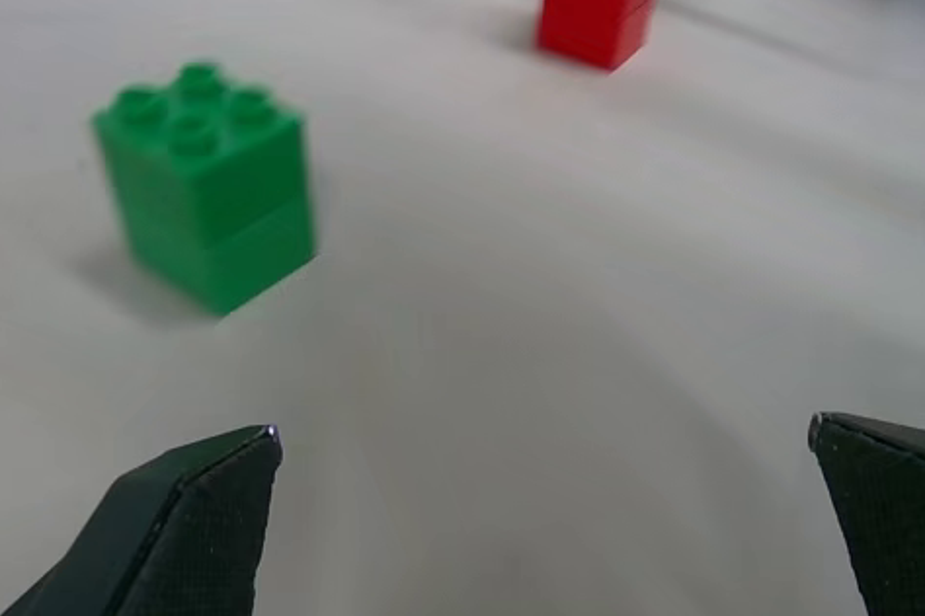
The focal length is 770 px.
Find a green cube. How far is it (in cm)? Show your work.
Position in the image: (209, 203)
Opposite edges: (181, 70), (251, 300)
Span in pixels = √((251 - 181)² + (300 - 70)²) = 240 px
Physical span ≈ 5.3 cm
Distance = focal length × physical span / span in pixels = 770 × 5.3 / 240 = 17.0 cm
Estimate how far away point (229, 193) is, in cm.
16.5
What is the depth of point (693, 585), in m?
0.144
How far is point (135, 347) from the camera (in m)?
0.180
